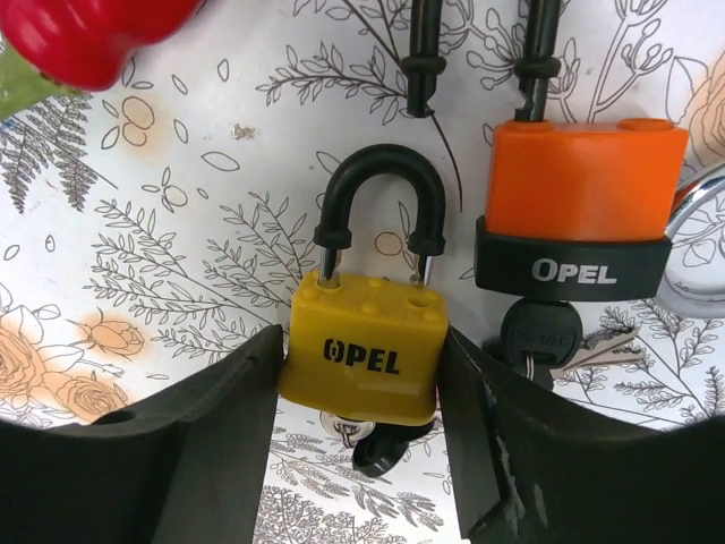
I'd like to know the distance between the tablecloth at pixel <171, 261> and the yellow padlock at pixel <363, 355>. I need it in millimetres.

70 millimetres

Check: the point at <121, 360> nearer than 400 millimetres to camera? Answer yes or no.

Yes

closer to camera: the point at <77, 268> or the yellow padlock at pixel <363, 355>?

The yellow padlock at pixel <363, 355>

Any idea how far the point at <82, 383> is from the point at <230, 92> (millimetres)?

133 millimetres

